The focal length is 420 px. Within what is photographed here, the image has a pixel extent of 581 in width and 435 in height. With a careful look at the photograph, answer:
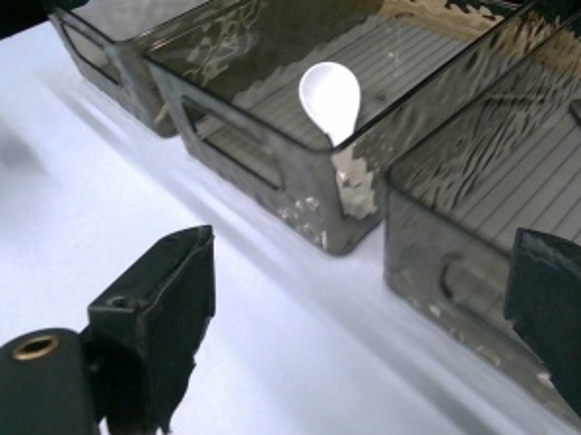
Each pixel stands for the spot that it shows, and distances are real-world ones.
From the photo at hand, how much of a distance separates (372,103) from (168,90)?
14.5 cm

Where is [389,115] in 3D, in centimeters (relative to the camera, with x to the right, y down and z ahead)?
(4.4, -4.5, 18.4)

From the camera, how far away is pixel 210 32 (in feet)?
0.960

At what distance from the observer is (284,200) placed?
22.8 cm

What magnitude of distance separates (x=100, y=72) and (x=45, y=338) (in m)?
0.328

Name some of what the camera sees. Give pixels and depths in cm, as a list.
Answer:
- white spoon (331, 98): 29.6 cm

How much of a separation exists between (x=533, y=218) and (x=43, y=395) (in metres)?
0.238

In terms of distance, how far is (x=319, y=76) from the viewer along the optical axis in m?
0.304

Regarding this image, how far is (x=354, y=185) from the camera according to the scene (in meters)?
0.196

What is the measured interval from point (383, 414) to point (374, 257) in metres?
0.080

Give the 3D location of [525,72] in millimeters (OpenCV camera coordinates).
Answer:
(121, -75, 210)

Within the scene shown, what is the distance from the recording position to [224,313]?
0.218 meters

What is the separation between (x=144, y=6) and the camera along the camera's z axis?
1.345 ft

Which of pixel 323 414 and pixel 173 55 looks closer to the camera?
pixel 323 414

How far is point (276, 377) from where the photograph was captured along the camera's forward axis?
191 mm

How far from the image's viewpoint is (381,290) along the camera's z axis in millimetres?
210

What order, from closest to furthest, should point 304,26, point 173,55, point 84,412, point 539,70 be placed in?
point 84,412
point 539,70
point 173,55
point 304,26

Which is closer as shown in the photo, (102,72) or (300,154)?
(300,154)
